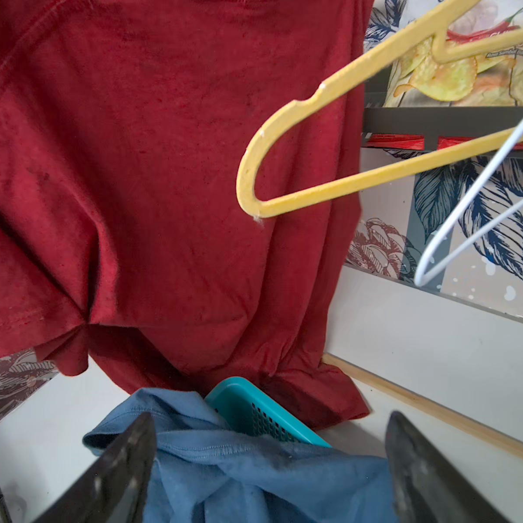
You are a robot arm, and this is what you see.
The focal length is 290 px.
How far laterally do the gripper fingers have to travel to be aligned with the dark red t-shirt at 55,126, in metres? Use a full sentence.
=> I need to move sideways to line up with the dark red t-shirt at 55,126, and the move is 0.166 m left.
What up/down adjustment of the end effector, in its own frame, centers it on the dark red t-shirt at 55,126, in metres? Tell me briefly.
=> It's 0.072 m up.
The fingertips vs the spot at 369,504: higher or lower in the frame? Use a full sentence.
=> The fingertips are higher in the frame.
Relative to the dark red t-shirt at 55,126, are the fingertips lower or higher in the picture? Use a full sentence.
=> In the picture, the fingertips appear lower than the dark red t-shirt at 55,126.
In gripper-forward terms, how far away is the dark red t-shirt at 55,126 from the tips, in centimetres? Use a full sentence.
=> Projected onto the approach axis, the distance from the fingertips to the dark red t-shirt at 55,126 comes to 18.0 cm.
